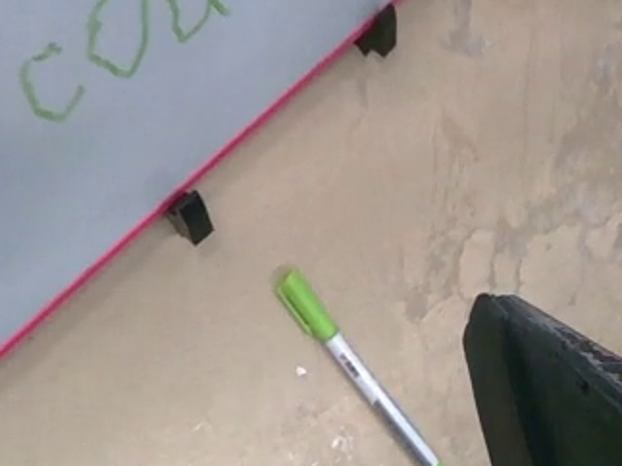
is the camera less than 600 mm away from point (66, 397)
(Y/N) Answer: Y
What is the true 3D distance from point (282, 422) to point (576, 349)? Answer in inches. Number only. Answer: 13.3
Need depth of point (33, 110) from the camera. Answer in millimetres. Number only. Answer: 293
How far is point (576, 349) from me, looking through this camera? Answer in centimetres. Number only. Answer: 11.9
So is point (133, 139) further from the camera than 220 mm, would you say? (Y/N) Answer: Y
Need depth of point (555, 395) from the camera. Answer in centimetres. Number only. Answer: 12.0
